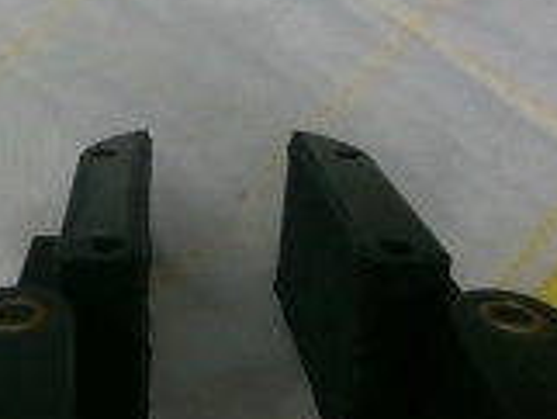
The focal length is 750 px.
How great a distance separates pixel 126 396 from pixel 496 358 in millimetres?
33

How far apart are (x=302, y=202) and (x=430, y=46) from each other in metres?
0.061

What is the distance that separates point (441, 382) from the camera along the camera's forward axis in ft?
0.237

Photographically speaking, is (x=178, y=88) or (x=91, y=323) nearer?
(x=91, y=323)

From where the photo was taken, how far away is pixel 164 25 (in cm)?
13.0

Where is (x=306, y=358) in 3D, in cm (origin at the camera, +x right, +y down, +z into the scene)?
(0.3, 1.7, 9.0)

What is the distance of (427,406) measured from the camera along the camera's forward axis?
0.076m

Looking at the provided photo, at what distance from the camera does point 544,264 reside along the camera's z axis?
0.401ft

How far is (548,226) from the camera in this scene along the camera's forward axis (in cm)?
12.5

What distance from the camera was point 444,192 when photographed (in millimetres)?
125

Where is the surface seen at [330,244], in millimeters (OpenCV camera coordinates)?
(5, 3, 80)

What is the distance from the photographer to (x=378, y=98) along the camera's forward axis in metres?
0.131

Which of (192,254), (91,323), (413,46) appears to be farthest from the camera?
(413,46)

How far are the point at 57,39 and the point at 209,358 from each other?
61 millimetres

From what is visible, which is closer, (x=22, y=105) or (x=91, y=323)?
(x=91, y=323)

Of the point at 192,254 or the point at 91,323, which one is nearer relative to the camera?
the point at 91,323

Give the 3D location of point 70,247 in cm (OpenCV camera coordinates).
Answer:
(-1.9, 0.4, 6.8)

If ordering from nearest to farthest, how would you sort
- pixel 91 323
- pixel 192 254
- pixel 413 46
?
pixel 91 323 → pixel 192 254 → pixel 413 46

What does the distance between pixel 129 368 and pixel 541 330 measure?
0.119 ft

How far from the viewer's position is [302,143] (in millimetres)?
92

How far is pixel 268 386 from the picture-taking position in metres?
0.108

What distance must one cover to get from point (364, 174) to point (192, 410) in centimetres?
4.2

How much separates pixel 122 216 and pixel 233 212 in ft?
0.148
